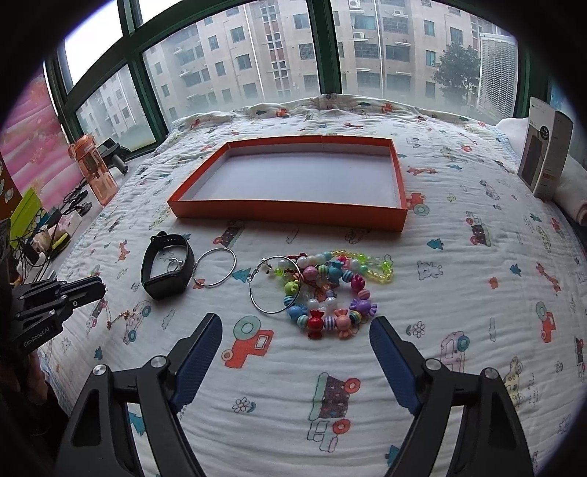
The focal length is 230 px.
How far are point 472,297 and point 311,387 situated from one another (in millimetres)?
157

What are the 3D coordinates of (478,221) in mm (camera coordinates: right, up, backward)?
(224, 40, -205)

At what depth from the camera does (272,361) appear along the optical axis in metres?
0.15

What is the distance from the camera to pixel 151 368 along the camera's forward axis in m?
0.06

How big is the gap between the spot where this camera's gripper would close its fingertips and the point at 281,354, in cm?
4.6

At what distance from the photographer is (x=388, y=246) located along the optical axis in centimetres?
20.6

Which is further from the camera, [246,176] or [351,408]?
[246,176]

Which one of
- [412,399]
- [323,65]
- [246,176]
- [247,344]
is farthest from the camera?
[323,65]

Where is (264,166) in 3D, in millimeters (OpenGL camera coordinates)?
(-49, 144, -348)

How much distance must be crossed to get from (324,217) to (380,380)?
16.0cm

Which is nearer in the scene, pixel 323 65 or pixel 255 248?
pixel 255 248

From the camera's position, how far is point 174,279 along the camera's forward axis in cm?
19.3

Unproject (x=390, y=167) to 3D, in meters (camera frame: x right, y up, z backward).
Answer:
(0.142, 0.127, -0.296)

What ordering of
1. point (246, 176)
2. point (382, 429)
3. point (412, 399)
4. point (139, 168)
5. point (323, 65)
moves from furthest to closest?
1. point (139, 168)
2. point (323, 65)
3. point (246, 176)
4. point (382, 429)
5. point (412, 399)

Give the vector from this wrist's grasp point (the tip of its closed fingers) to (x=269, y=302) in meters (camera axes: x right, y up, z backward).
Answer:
(-0.022, -0.004, -0.056)

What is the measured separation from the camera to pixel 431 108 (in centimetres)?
44.4

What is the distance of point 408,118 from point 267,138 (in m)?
0.35

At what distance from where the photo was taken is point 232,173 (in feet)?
1.15

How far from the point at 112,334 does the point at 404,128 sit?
61.2cm

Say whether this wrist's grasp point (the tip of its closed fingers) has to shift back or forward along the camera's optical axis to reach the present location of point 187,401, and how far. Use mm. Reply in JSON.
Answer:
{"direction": "back", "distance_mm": 65}

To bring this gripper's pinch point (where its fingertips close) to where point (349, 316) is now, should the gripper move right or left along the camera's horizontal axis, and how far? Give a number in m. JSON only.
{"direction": "right", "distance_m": 0.039}

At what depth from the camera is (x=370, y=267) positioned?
0.19 m

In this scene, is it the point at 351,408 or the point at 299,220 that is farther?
the point at 299,220

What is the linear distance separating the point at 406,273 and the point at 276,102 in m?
0.60

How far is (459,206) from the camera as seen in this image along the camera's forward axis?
227 mm

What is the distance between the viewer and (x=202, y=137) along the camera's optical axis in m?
0.52

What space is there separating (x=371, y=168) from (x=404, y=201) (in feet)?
0.39
